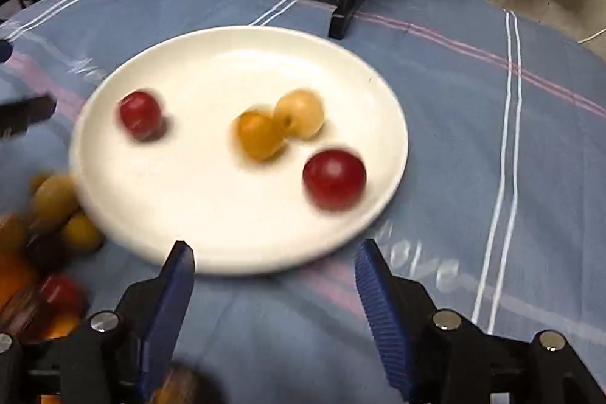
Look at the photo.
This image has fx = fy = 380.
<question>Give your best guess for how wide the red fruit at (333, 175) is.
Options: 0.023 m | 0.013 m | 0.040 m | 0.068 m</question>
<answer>0.040 m</answer>
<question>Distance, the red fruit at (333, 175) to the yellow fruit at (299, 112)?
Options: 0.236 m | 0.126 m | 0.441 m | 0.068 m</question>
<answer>0.068 m</answer>
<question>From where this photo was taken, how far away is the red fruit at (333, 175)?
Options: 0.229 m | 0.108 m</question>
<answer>0.229 m</answer>
